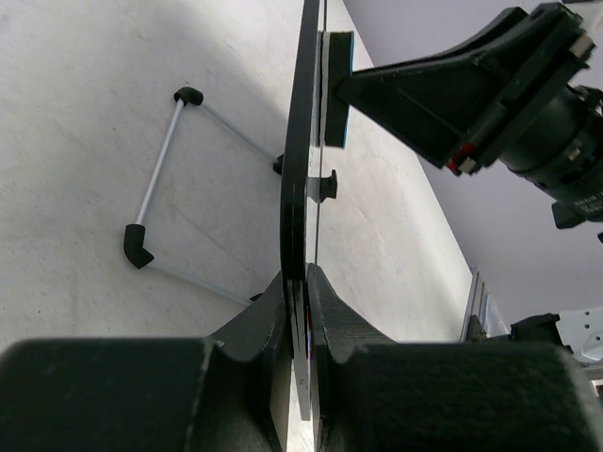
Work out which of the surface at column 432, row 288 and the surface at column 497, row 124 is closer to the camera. the surface at column 497, row 124
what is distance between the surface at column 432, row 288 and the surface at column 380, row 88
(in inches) approx. 17.9 in
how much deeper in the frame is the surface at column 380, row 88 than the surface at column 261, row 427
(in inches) approx. 6.4 in
